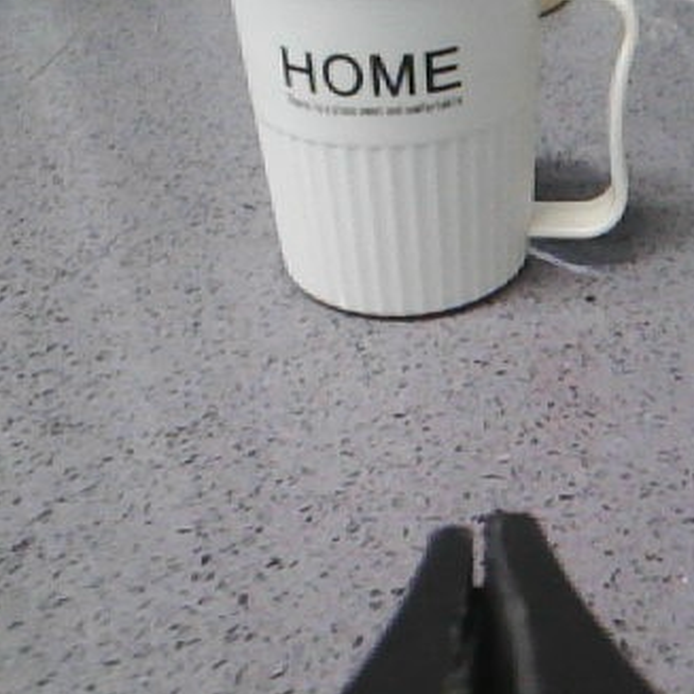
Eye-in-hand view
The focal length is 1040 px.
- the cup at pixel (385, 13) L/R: left
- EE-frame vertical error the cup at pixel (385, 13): 2 inches up
